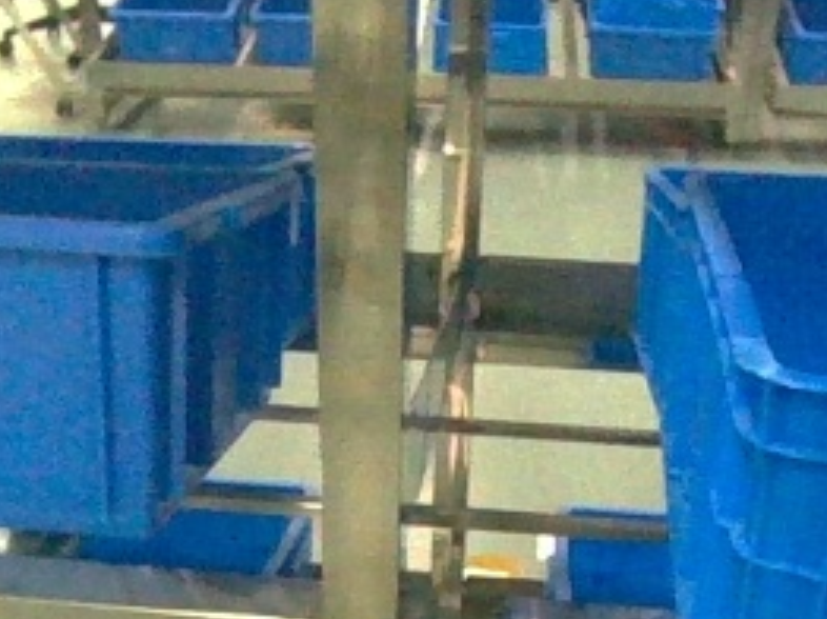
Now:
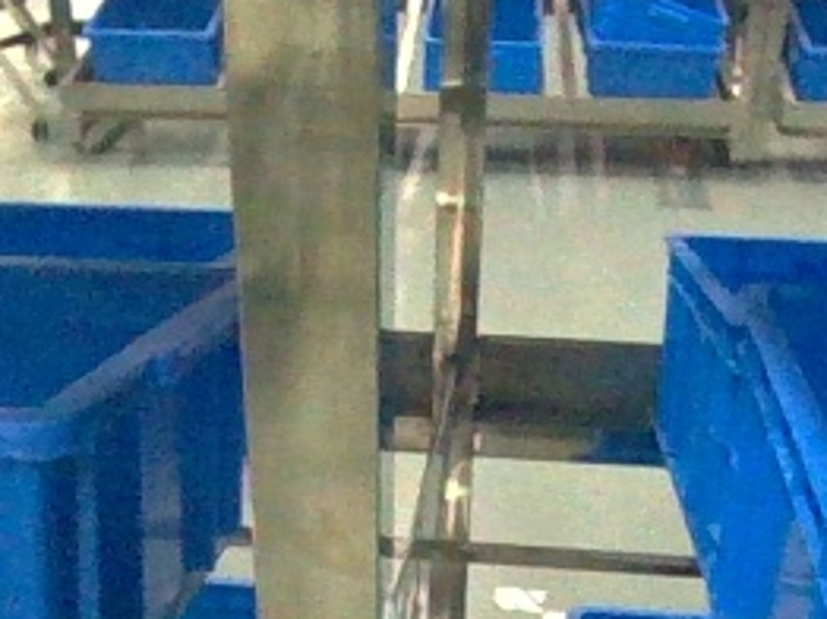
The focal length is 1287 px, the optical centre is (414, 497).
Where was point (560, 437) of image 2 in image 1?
[553, 347]
